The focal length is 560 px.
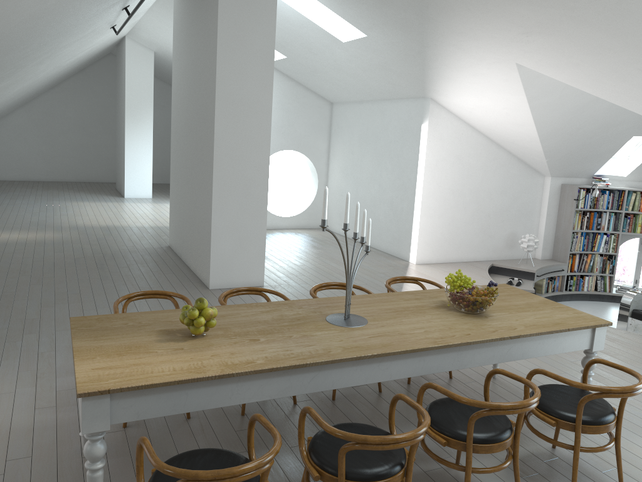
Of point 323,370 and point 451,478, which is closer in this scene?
point 323,370

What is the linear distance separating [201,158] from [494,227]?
17.0 feet

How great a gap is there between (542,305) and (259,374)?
2.36 meters

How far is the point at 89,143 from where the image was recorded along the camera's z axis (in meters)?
17.9

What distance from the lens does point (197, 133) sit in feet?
23.9

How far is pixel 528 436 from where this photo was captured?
12.4 ft

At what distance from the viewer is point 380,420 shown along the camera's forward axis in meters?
3.88

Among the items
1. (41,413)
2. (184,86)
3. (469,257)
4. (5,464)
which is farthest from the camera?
(469,257)

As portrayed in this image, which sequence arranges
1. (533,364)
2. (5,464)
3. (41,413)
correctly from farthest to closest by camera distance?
(533,364) > (41,413) > (5,464)

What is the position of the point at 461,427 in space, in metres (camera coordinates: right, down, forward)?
(0.72, 1.05, 2.86)

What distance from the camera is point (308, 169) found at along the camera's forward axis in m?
26.1

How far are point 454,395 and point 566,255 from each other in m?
7.90

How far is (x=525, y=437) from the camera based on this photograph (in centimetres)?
377

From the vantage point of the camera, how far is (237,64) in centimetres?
649

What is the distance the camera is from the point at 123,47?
570 inches

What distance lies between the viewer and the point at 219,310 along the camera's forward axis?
11.6 ft

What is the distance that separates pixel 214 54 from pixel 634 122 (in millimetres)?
6150

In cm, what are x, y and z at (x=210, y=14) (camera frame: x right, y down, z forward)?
(-130, -249, 658)

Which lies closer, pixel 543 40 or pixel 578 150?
pixel 543 40

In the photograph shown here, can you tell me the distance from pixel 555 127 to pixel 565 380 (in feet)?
18.8

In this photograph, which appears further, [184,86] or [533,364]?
[184,86]

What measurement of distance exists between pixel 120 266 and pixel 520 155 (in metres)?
6.56

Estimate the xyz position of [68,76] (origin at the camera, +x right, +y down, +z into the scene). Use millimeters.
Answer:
(-7655, -4468, 16859)
